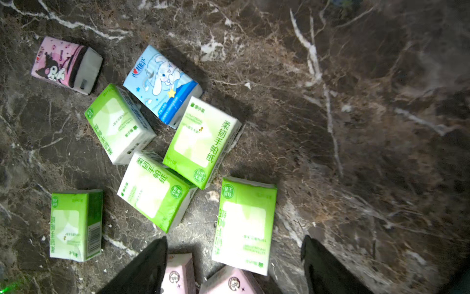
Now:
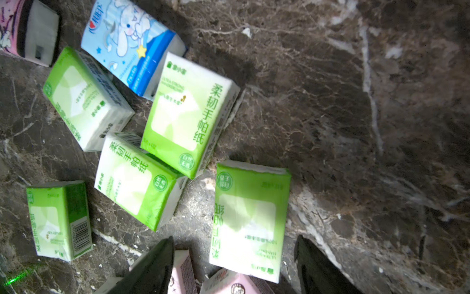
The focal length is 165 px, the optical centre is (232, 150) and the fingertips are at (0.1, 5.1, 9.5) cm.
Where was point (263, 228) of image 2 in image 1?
[256, 229]
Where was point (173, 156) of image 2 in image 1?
[189, 171]
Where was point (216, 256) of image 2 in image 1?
[218, 253]
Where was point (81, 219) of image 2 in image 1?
[96, 224]
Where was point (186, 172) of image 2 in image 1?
[198, 183]
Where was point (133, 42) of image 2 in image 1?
[166, 86]
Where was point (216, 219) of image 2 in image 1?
[219, 222]
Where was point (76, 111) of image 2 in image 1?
[112, 132]
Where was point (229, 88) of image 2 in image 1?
[235, 124]
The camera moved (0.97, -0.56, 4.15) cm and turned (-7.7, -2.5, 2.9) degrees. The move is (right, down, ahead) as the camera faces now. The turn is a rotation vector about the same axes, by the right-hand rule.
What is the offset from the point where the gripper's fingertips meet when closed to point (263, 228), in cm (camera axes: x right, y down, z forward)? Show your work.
Same point in image 1: (256, 229)
Lens distortion: small
Corrected for the turn = (256, 229) rotated by (7.7, 2.5, -2.9) degrees = (265, 202)
Disparity in y = 202 − 228 = -26 px
Pixels from centre = 202 − 150 = 52 px
Depth = (focal length × move down − pixels from centre × move ahead) ÷ disparity = (165 × (-0.56) − 52 × 4.15) ÷ (-26) = (-92.4 − 215.8) ÷ (-26) = -308.2 ÷ (-26) = 11.9 cm
Right of the camera ≈ 2.2 cm
Down from the camera ≈ 5.2 cm
Offset = (right, down, depth) − fingertips = (2.2, 5.2, 11.9) − (0.1, 5.1, 9.5) = (2.1, 0.1, 2.4) cm
Between the fingers? no
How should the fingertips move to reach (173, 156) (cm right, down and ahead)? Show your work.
Same point in image 1: (189, 171)
Lens distortion: small
Corrected for the turn = (189, 171) rotated by (7.7, 2.5, -2.9) degrees = (197, 151)
Disparity in x = 197 − 173 = 24 px
Pixels from centre = 197 − 232 = -35 px
Depth = (focal length × move right − pixels from centre × move ahead) ÷ disparity = (165 × 0.97 − (-35) × 4.15) ÷ 24 = (160.05 − (-145.25)) ÷ 24 = 305.3 ÷ 24 = 12.7 cm
Right of the camera = (x − centre x) × depth ÷ focal length = (173 − 232) × 12.7 ÷ 165 = -4.5 cm
Down from the camera = (y − centre y) × depth ÷ focal length = (156 − 150) × 12.7 ÷ 165 = 0.5 cm
Offset = (right, down, depth) − fingertips = (-4.5, 0.5, 12.7) − (0.1, 5.1, 9.5) = (-4.6, -4.6, 3.2) cm
Between the fingers? no
